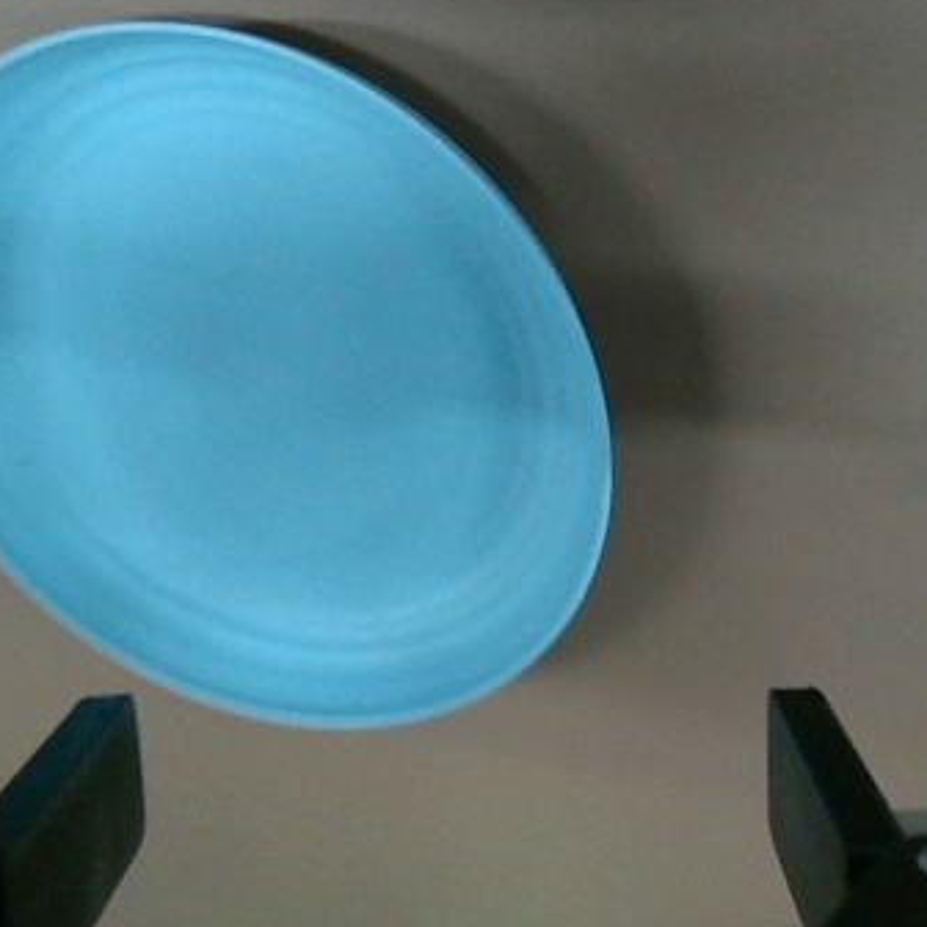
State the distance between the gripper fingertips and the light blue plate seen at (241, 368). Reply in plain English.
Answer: Straight-line range from the fingertips to the light blue plate seen at (241, 368): 15.0 cm.
